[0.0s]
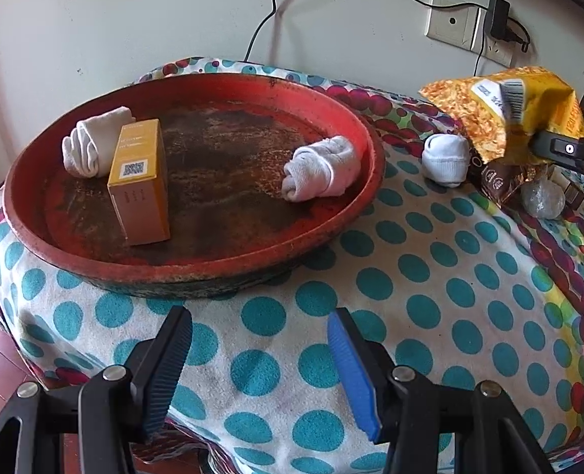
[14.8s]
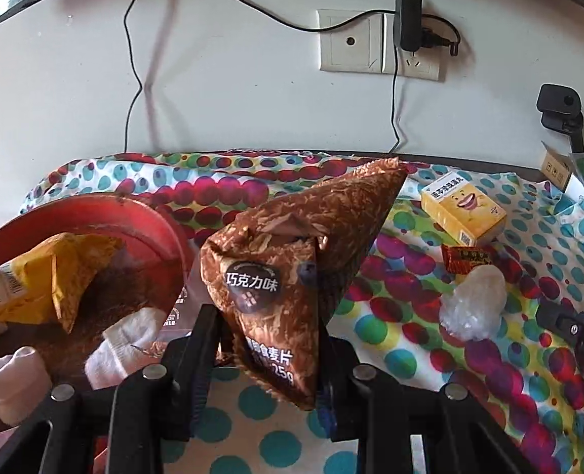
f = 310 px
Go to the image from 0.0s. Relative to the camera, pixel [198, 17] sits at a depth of 446 mm.
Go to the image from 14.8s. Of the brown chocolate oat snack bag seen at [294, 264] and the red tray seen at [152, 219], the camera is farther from the red tray.
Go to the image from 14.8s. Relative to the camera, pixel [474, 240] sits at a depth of 253 mm.
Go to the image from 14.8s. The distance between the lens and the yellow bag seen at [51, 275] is 177 mm.
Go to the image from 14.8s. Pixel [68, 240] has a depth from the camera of 191 mm.
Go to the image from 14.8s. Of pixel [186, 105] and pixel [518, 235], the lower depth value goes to pixel [518, 235].
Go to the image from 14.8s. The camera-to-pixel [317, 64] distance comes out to 362 mm.
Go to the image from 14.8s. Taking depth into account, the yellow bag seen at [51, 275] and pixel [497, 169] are 571 mm apart.
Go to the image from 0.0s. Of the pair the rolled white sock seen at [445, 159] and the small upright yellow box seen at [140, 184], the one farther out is the rolled white sock.
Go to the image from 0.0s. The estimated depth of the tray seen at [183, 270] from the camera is 131 mm.
